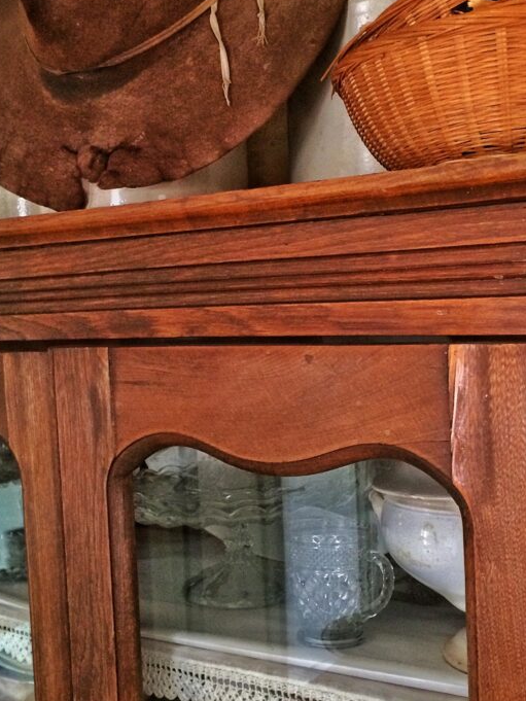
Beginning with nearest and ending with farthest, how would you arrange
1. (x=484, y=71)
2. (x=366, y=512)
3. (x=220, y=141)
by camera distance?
(x=484, y=71)
(x=366, y=512)
(x=220, y=141)

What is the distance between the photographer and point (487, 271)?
1.47 ft

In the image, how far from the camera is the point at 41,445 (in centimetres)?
63

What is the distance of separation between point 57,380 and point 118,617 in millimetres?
186

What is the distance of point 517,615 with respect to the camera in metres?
0.44

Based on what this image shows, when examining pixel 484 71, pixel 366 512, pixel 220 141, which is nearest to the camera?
pixel 484 71

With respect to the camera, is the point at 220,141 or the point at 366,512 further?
the point at 220,141

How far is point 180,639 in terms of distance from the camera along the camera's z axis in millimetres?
620

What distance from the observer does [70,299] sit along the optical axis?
0.62 metres

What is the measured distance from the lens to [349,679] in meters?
0.55

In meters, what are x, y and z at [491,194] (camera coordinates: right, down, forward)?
(0.12, -0.08, 0.44)

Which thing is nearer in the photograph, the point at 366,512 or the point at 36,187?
the point at 366,512

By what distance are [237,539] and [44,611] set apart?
0.56 feet

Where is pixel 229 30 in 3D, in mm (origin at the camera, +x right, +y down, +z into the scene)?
(-27, -251, 650)

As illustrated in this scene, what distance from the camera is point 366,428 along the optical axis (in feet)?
1.61

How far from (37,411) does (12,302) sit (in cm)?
9

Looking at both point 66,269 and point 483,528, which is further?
point 66,269

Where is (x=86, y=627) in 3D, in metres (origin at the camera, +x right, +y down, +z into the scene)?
(-0.13, 0.21, 0.61)

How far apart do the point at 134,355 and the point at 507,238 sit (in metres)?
0.28

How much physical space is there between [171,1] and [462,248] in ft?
1.10

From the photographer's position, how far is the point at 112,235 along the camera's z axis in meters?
0.58

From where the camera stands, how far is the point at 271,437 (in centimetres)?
53

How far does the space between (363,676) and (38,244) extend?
40 centimetres
